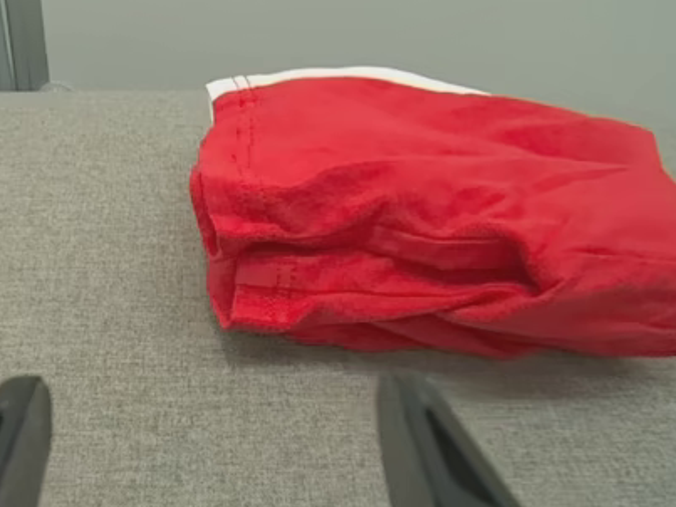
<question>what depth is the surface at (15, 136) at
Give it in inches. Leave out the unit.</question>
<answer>14.1</answer>
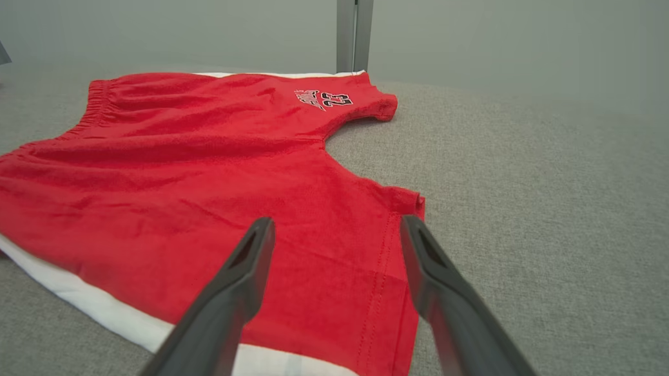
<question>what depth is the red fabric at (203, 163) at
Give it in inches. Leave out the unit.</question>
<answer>9.2</answer>
